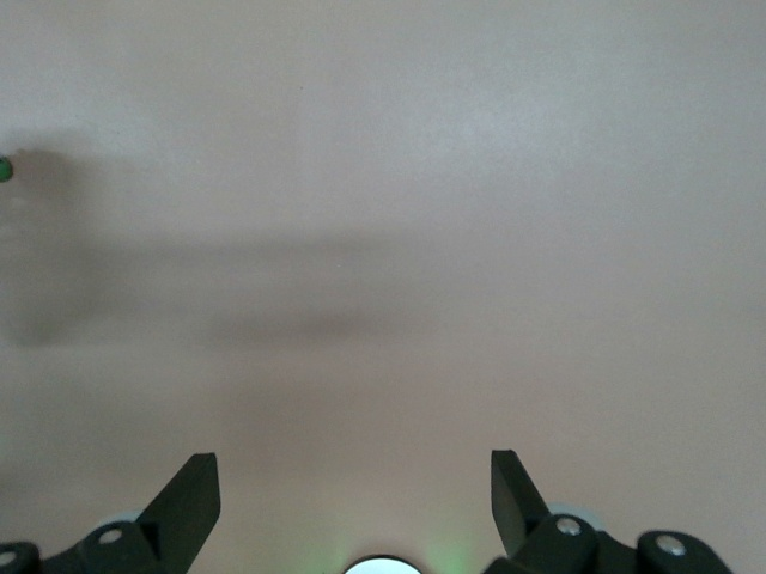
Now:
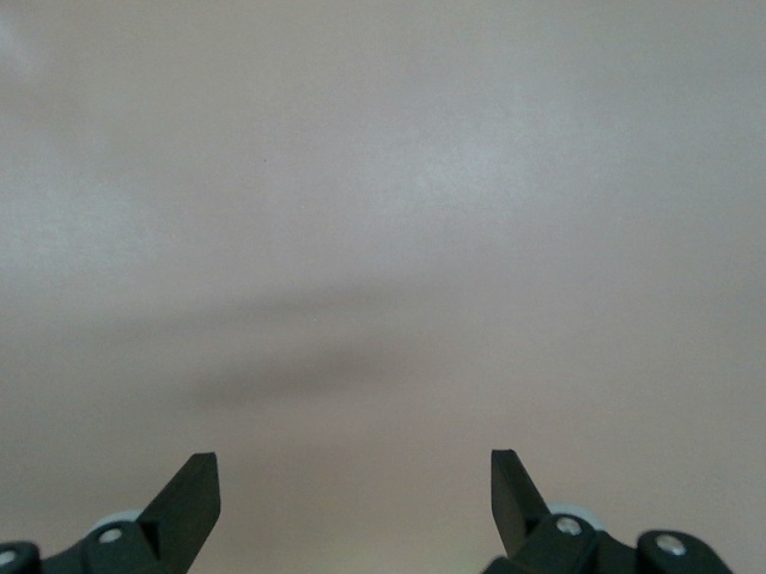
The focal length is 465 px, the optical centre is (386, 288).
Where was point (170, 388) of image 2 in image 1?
[182, 320]
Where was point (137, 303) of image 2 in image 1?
[153, 228]
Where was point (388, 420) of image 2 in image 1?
[402, 376]
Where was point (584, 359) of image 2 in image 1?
[613, 336]
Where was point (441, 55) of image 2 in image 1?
out of view
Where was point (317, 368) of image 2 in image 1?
[335, 316]
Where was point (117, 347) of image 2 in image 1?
[131, 272]
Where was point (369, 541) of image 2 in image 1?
[369, 491]
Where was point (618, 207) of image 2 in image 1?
[676, 180]
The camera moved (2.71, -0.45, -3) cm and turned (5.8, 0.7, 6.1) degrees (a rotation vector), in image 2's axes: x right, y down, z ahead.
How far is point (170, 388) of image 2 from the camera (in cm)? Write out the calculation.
Same point in image 1: (182, 320)
Lens distortion: small
Corrected for the turn = (182, 320) rotated by (-5.8, -0.7, -6.1) degrees = (179, 390)
Parallax in x = 179 − 170 = 9 px, too small to triangulate
Depth ≈ 64.4 cm
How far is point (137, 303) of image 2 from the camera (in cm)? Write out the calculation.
Same point in image 1: (153, 228)
Lens distortion: small
Corrected for the turn = (153, 228) rotated by (-5.8, -0.7, -6.1) degrees = (145, 300)
Parallax in x = 145 − 137 = 8 px, too small to triangulate
Depth ≈ 62.8 cm
